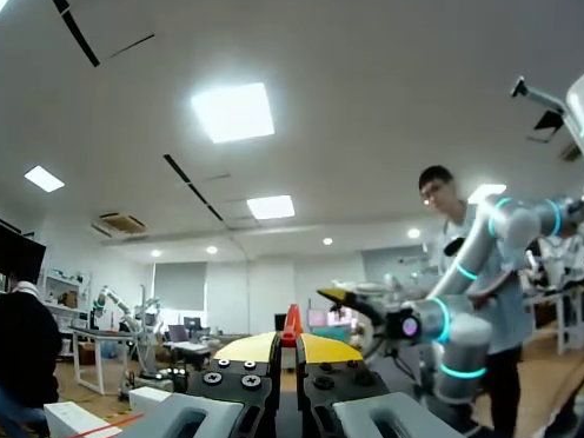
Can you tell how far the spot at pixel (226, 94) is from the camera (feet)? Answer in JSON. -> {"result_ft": 5.5}
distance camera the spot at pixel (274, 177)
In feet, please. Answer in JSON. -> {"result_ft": 9.6}
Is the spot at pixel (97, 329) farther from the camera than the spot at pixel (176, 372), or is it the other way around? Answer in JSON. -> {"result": "spot at pixel (97, 329)"}
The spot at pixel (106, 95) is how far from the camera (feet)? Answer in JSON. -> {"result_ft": 4.8}
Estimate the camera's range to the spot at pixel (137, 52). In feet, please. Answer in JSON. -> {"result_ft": 3.9}
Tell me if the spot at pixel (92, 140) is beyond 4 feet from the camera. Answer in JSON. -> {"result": true}
